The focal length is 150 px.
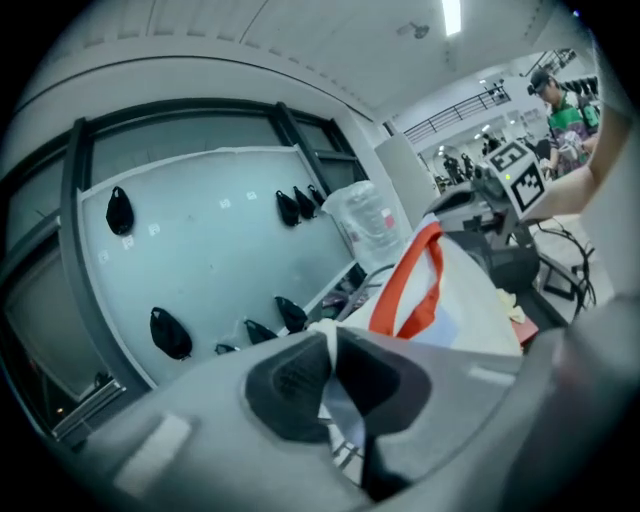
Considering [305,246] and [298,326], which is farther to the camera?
[305,246]

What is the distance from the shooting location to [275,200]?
0.98 meters

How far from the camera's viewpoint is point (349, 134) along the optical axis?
1.77 meters

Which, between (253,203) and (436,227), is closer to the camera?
(436,227)

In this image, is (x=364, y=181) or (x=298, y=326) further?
(x=298, y=326)

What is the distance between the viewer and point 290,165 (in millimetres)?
1146

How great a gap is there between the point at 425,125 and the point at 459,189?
8284mm

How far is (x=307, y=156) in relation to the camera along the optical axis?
3.993 ft

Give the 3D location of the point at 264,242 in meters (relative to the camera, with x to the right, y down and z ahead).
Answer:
(-0.374, -0.053, 0.866)

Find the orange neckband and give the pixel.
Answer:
(412,285)

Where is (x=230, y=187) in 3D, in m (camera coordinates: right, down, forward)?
(-0.582, -0.386, 0.780)

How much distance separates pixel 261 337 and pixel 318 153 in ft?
4.95

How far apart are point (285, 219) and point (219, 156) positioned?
617 mm

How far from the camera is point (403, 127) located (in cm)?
525.7

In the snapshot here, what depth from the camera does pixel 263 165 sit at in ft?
3.18

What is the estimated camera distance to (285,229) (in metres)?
0.98

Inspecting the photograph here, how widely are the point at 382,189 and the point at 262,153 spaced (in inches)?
61.04

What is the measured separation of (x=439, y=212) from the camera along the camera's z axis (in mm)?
201
